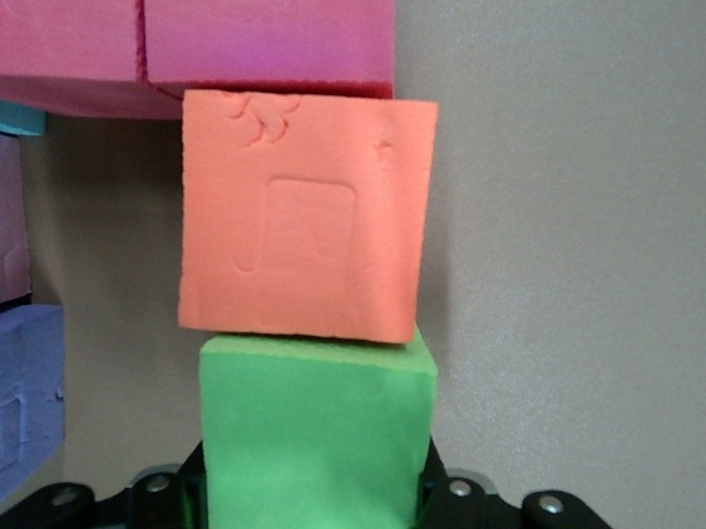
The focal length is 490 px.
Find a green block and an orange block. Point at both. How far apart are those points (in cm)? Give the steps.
Green block: at (316, 425), depth ≈ 12.1 cm
Orange block: at (307, 186), depth ≈ 11.6 cm
Offset across the image ≈ 5.9 cm
Depth offset = 12.1 - 11.6 = 0.5 cm
Total distance = √(offset across the image² + depth offset²) = √(5.9² + 0.5²) = 5.9 cm
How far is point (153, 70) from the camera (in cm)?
11.5
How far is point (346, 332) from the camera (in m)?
0.121
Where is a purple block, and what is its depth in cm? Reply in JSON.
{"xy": [4, 356], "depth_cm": 15.3}
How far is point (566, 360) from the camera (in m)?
0.178
